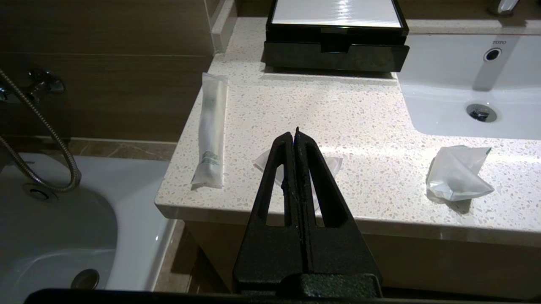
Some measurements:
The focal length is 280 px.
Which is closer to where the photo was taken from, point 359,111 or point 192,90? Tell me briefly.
point 359,111
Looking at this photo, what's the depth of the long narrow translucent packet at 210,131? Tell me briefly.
Around 13.9 inches.
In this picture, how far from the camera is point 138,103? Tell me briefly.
It's 24.0 inches away.
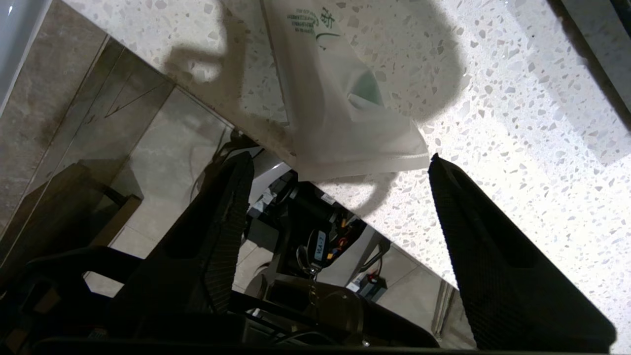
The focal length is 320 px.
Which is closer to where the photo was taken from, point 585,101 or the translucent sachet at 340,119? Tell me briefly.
the translucent sachet at 340,119
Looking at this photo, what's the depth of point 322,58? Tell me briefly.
Around 4.8 inches.
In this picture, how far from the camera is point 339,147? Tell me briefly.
It's 5.6 inches away.
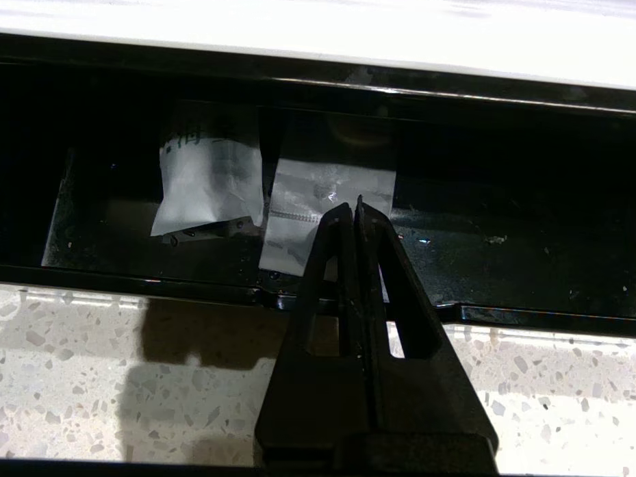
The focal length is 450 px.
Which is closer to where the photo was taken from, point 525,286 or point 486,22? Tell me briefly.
point 486,22
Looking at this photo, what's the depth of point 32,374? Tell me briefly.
Around 5.7 inches.
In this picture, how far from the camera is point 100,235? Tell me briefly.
It's 6.0 inches away.
